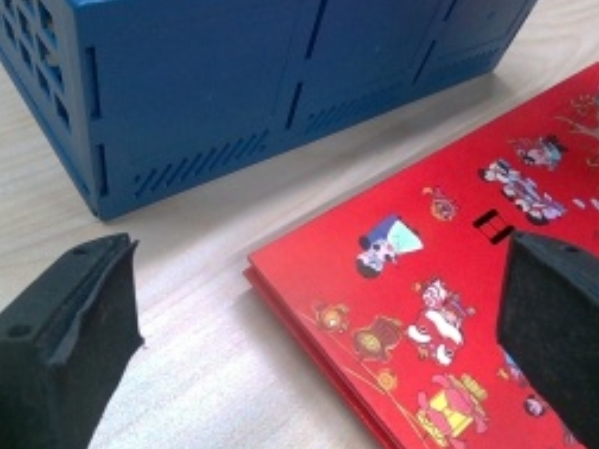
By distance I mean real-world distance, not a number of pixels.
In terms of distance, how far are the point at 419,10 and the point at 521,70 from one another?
0.146 m

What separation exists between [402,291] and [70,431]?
5.06 inches

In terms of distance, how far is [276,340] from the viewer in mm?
179

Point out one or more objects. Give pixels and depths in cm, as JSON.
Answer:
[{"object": "flat red book", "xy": [395, 288], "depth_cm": 17.7}]

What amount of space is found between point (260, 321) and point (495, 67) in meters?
0.236

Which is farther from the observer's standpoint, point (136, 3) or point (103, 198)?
point (103, 198)

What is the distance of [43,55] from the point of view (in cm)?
17.2

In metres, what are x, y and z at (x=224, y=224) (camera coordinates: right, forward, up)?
(-0.030, 0.203, 0.000)

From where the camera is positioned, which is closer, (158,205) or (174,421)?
(174,421)

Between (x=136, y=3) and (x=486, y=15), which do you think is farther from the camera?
(x=486, y=15)

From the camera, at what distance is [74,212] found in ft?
0.622

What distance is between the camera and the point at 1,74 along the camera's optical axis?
0.222 metres

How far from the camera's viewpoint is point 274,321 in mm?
183

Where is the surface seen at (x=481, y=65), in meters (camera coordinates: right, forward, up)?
(0.103, 0.301, 0.091)

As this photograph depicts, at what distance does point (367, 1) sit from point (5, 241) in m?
0.156

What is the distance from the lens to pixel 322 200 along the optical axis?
0.223 m

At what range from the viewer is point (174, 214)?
200 millimetres

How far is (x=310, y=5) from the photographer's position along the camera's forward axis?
0.173m
